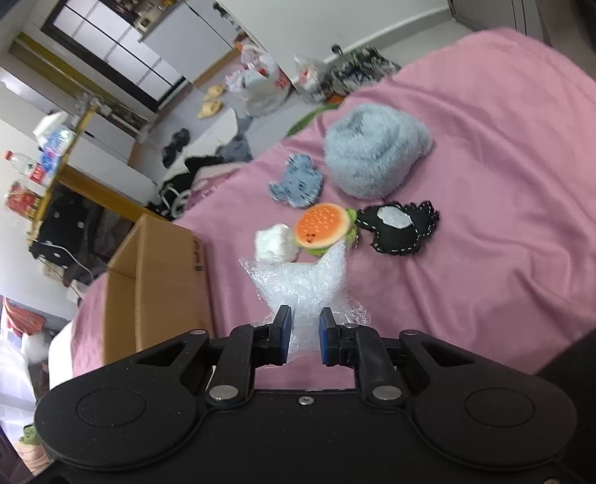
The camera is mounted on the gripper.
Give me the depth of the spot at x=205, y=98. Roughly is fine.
6 ft
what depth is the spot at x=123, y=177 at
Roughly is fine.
5 ft
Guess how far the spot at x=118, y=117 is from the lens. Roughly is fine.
7 ft
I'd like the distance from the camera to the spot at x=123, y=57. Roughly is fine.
6 ft
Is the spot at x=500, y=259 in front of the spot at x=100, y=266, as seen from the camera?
Yep
